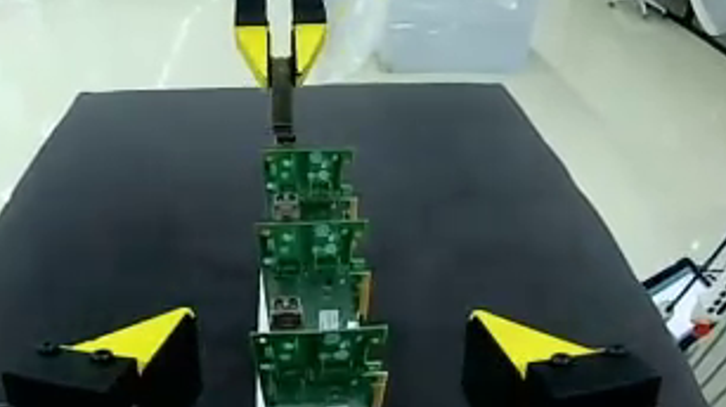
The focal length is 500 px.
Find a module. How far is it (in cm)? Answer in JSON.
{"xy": [322, 367], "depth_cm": 23.6}
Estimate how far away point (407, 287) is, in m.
0.43
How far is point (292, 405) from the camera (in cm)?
25.7
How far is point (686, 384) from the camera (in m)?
0.32
